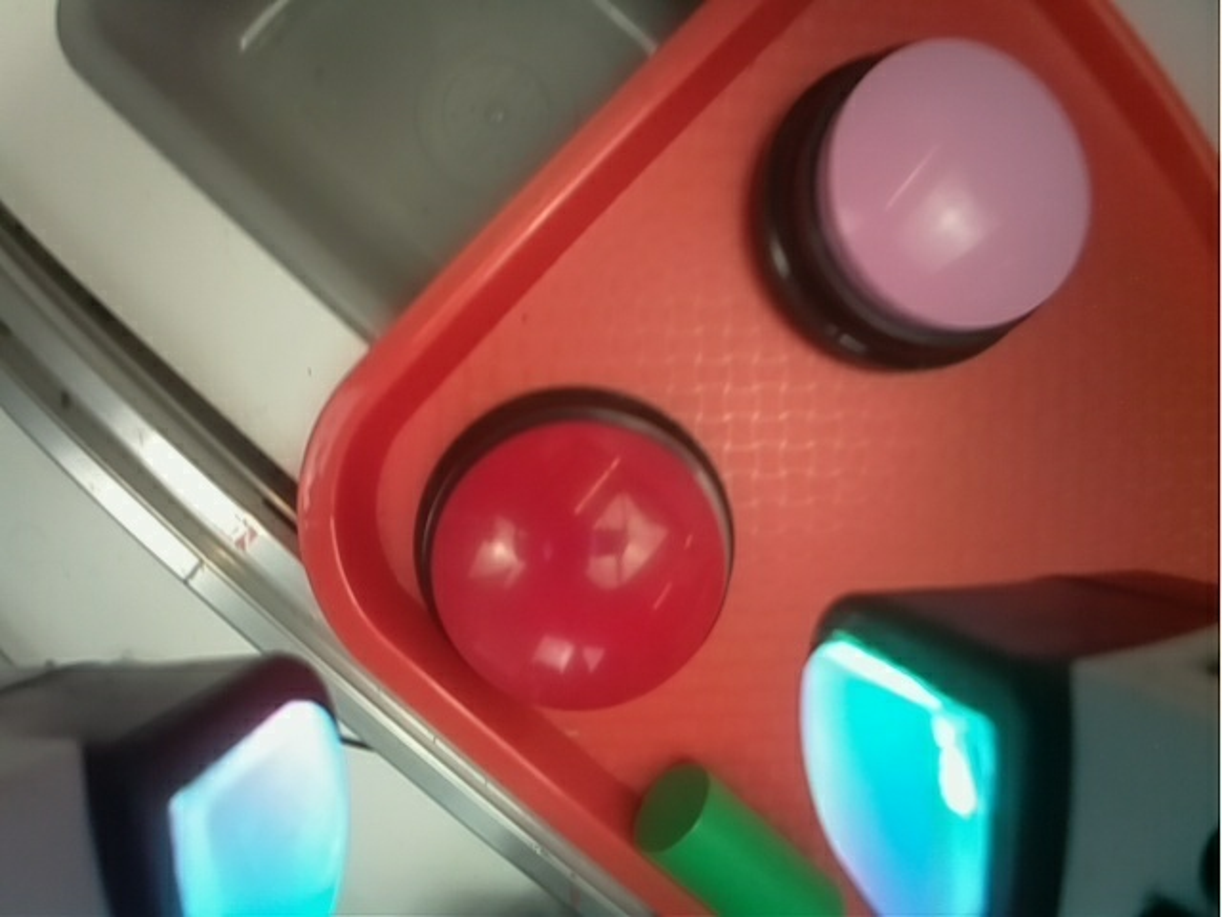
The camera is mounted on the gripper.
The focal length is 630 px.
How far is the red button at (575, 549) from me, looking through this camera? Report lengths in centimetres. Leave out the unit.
13.9
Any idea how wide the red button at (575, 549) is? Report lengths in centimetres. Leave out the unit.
7.1
